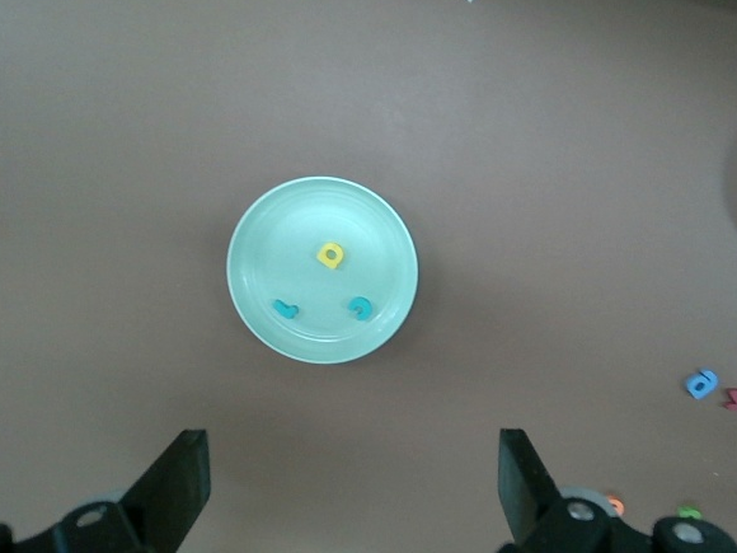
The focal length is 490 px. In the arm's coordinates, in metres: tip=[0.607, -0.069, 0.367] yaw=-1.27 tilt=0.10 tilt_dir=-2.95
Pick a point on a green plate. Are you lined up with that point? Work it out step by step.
Green plate: pixel (320, 271)
Where the gripper would land: (380, 247)
Gap right in the image ≈ -0.064 m
Gap up in the image ≈ -0.025 m
Image right, in the arm's axes = (cos(yaw), sin(yaw)) = (cos(-1.27), sin(-1.27)) = (0.296, -0.955)
Image up, in the arm's axes = (-sin(yaw), cos(yaw)) = (0.955, 0.296)
Move = gap right × image right + gap up × image up = -0.064 × (0.296, -0.955) + (-0.025) × (0.955, 0.296) = (-0.043, 0.054) m
New position = tip + move = (0.607, -0.069) + (-0.043, 0.054) = (0.564, -0.015) m
Length of the move = √((-0.043)² + 0.054²) = 0.069 m
Lined up (within 0.02 m)? 0.069 ≥ 0.02, so no
